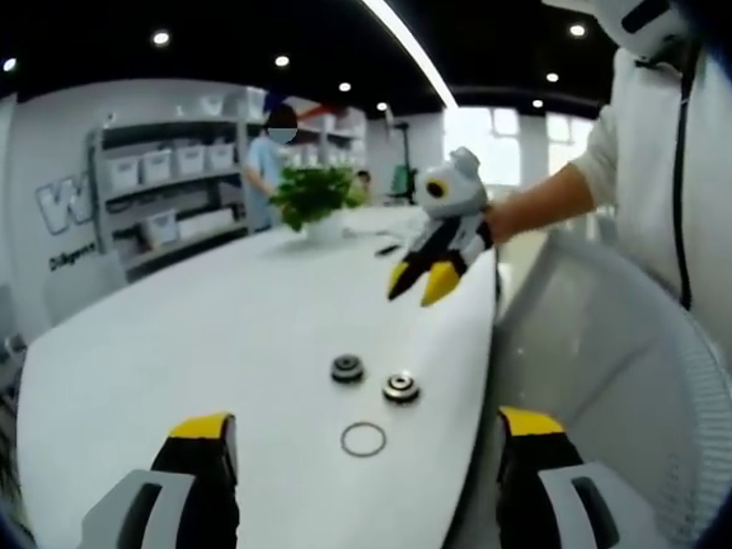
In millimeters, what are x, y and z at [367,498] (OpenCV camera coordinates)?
(3, 184, 166)

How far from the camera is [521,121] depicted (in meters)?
3.908

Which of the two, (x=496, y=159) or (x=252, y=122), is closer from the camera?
(x=252, y=122)

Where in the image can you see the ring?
(362, 439)

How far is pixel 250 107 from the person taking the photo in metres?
2.238

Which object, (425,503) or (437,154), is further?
(437,154)

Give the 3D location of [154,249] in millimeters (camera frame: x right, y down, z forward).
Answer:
(-1764, -237, 1746)

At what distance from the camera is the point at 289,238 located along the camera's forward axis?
3.834ft

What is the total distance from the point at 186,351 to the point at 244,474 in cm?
27.8

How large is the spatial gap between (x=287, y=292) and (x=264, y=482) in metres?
0.438

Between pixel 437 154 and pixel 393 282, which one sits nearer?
pixel 393 282

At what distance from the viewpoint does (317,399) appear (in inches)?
11.19

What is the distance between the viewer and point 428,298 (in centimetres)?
24.9

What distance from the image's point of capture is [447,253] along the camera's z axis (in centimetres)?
27.1

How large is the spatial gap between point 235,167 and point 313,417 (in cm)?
252.7

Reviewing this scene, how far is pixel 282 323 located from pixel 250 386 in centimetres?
16.4

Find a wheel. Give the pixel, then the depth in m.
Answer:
(400, 386), 0.274 m

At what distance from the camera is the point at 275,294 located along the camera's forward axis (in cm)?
58.0

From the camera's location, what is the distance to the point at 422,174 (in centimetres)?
30.1
